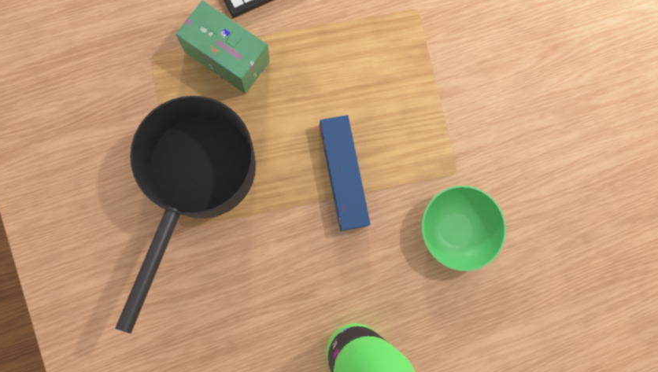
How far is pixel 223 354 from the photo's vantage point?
83.0 centimetres

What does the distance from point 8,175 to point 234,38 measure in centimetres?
40.6

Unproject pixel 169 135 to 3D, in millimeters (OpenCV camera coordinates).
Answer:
(-250, -79, 865)

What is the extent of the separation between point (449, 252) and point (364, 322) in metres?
0.173

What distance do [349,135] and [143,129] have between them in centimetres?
30.2

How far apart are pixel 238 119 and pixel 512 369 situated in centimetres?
56.5

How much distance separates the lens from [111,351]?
82.0 centimetres

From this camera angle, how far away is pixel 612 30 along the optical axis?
94.5 centimetres

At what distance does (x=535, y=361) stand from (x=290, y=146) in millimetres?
508

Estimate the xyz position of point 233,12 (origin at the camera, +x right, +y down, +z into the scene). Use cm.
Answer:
(-15.4, -28.1, 89.1)

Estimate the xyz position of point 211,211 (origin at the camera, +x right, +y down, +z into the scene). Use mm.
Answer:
(-164, 36, 772)

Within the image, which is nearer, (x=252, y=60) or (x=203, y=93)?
(x=252, y=60)

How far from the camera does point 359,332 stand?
0.740 m

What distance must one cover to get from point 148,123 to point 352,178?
0.308 m

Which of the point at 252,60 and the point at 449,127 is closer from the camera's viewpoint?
the point at 252,60

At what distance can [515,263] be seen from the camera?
877mm

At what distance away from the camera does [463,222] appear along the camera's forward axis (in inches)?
34.53

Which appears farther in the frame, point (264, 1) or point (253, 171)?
point (264, 1)

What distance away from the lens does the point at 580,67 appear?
931 mm

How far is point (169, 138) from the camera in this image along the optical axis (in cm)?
86.4

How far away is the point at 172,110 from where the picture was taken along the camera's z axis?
2.667 ft
